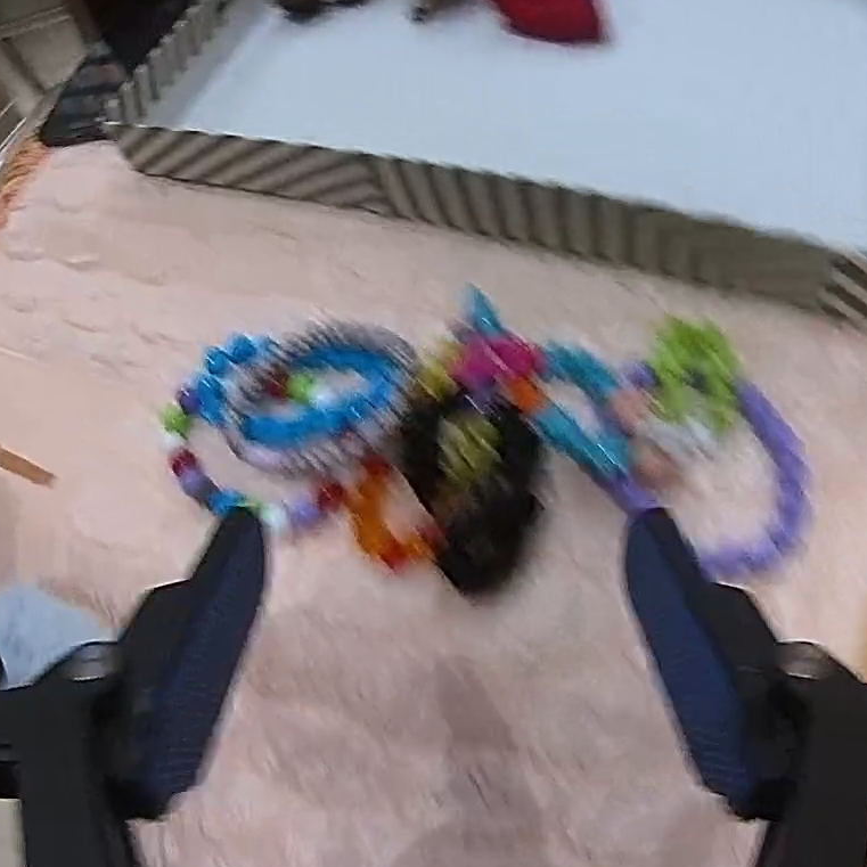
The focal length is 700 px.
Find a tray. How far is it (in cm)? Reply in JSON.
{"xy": [741, 138], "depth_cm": 24.3}
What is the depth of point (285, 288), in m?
0.255
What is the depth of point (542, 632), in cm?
17.7
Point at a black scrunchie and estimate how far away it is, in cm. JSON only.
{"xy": [487, 523], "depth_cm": 17.7}
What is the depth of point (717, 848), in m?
0.137
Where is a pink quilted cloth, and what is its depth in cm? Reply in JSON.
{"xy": [449, 801], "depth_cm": 15.9}
